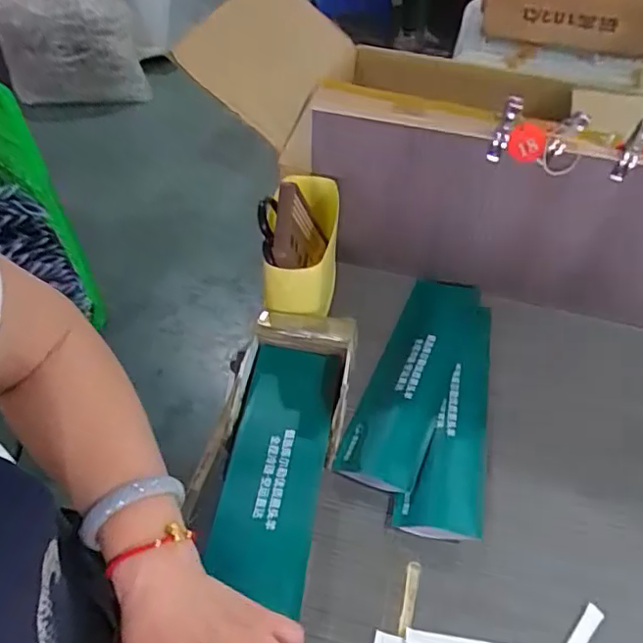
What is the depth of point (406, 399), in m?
0.605
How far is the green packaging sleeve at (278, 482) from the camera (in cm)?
50.5
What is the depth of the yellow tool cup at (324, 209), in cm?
62.4
